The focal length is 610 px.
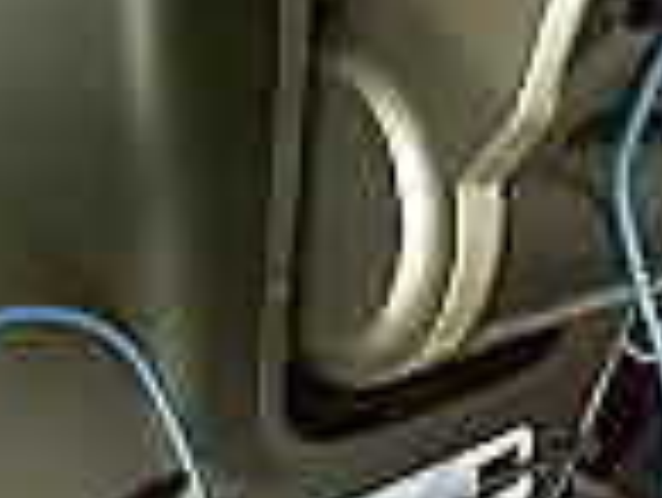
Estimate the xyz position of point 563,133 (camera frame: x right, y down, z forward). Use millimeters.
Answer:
(61, -31, 171)

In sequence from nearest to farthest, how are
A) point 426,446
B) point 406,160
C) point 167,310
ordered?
point 406,160 → point 167,310 → point 426,446

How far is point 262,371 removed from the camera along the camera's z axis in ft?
0.71

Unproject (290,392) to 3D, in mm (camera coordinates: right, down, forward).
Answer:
(-18, 63, 267)

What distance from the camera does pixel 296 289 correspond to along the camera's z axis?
0.718 ft

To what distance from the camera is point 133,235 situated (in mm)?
209

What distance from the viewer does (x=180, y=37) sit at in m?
0.20

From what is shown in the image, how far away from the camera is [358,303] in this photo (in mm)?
195

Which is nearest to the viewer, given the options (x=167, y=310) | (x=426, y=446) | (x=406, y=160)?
(x=406, y=160)

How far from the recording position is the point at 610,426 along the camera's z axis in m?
1.18

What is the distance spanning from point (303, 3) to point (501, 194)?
8.2 cm

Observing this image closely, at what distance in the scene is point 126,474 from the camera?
0.733 feet

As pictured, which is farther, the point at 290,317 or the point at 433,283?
the point at 290,317

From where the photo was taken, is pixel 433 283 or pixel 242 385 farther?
pixel 242 385

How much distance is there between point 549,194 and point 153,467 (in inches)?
6.79

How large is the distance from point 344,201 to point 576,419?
1.012 ft

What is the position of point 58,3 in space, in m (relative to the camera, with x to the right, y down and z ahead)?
(-0.085, -0.076, 0.183)

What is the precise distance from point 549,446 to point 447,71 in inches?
12.13

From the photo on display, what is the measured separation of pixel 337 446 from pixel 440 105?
147 millimetres

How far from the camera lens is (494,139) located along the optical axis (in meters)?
0.16

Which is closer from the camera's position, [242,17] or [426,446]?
[242,17]

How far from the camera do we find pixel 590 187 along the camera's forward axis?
202 mm

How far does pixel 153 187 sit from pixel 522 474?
29.1 centimetres
